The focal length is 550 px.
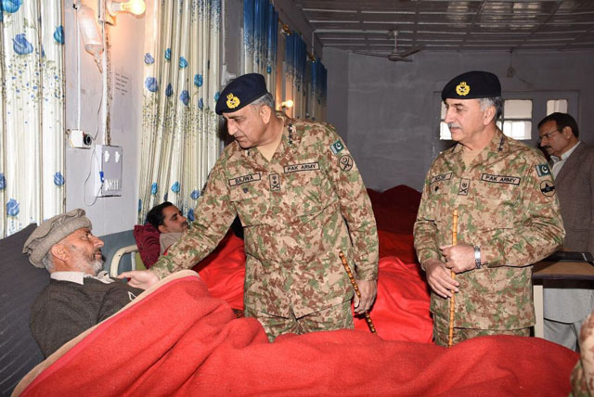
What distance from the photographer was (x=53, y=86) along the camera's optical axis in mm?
2117

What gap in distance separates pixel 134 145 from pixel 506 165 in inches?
77.3

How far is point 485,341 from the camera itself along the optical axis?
1.66 metres

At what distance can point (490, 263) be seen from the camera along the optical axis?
215 centimetres

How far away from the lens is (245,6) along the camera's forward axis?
14.7ft

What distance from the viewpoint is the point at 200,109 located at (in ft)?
12.1

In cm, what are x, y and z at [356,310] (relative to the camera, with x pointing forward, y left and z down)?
(241, -26, 49)

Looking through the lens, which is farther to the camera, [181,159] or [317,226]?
[181,159]

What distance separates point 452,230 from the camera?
7.50ft

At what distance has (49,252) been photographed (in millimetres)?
2107

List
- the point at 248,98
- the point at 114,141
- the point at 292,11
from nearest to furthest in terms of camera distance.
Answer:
the point at 248,98, the point at 114,141, the point at 292,11

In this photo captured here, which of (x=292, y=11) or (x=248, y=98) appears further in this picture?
(x=292, y=11)

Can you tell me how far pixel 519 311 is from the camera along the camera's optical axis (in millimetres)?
2252

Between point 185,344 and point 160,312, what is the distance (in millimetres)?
133

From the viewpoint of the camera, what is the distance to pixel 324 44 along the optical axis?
9258 mm

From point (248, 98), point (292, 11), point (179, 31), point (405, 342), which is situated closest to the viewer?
point (405, 342)

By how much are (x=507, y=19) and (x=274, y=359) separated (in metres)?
7.10

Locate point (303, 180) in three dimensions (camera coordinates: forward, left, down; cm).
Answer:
(237, -3, -8)

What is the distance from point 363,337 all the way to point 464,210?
2.61 ft

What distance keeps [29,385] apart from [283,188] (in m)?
1.22

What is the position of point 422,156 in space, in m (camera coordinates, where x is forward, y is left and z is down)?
(9.59, -2.18, -0.73)

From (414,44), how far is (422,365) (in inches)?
318

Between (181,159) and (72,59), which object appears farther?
(181,159)
